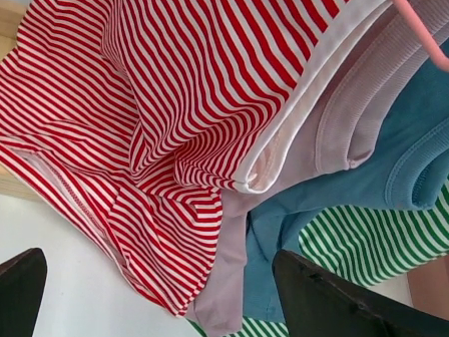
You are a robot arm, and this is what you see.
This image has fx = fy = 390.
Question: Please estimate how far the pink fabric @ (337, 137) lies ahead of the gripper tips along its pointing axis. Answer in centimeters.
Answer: 13.8 cm

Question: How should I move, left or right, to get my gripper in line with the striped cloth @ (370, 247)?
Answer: right

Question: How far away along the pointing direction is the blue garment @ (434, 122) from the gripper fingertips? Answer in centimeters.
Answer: 14.7 cm

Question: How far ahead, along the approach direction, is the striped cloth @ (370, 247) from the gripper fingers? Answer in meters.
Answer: 0.163 m

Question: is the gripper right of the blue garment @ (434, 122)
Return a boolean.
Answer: false

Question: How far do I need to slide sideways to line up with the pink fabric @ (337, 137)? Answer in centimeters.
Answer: right: 12.2 cm

